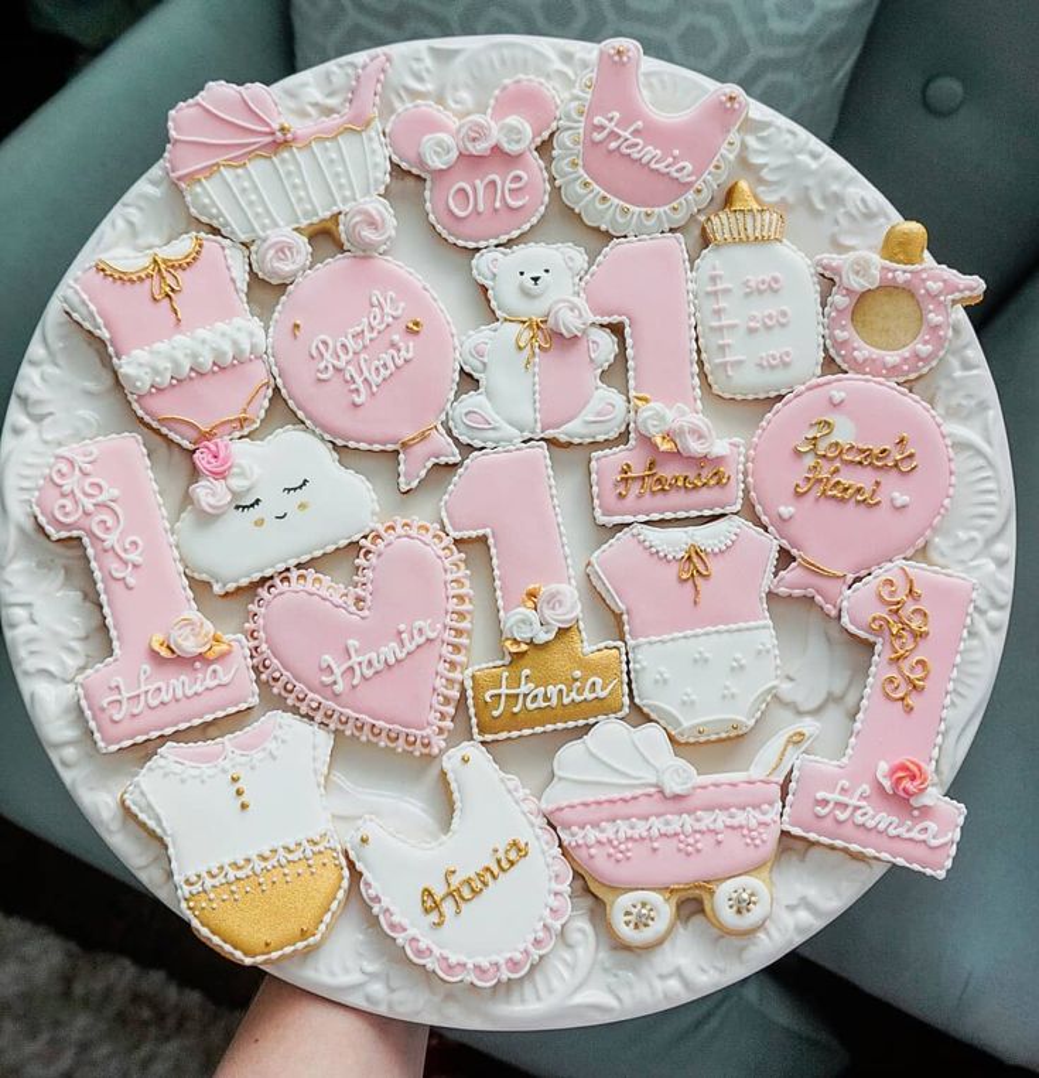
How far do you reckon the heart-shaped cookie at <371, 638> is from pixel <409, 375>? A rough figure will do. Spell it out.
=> Three inches.
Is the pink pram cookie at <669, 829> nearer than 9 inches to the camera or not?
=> No.
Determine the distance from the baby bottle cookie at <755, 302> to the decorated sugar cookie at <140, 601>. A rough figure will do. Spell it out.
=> Eight inches.
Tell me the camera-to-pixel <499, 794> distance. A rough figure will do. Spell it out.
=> Twenty-one inches.
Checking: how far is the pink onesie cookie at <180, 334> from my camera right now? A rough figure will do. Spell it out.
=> Twenty-one inches.
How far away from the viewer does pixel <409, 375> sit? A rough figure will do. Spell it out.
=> Twenty-two inches.
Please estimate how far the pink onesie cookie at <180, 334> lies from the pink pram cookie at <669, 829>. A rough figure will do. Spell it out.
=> Eight inches.
